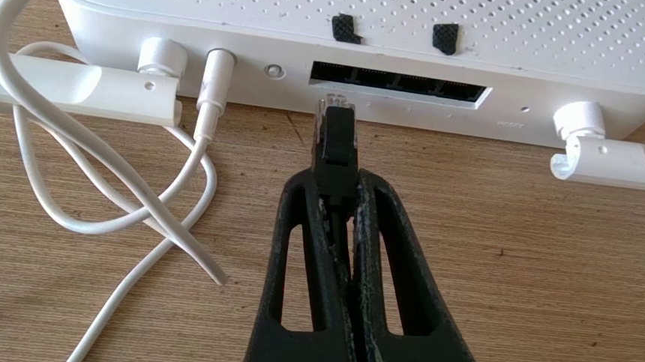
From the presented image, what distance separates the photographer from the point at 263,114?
166 mm

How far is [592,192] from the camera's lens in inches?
6.95

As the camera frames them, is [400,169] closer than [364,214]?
No

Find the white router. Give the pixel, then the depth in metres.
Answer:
(369, 6), 0.148 metres

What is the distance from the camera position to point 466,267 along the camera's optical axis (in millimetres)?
154

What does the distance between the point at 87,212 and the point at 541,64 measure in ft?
0.468

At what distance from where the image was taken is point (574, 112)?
6.23 inches

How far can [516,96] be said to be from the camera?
157 mm

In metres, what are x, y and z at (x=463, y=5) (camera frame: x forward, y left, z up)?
(0.154, -0.043, 0.054)

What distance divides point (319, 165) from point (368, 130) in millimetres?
53

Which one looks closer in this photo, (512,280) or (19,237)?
(19,237)

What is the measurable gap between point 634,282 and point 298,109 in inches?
4.93

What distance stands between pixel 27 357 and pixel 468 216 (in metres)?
0.136

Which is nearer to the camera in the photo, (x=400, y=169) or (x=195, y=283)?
(x=195, y=283)

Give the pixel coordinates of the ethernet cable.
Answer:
[336,140]

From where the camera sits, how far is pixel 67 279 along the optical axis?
0.129 metres

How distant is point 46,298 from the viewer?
0.126 metres

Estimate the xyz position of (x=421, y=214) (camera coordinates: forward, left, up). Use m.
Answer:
(0.160, -0.032, -0.011)

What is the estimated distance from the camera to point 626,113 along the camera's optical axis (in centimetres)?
16.4
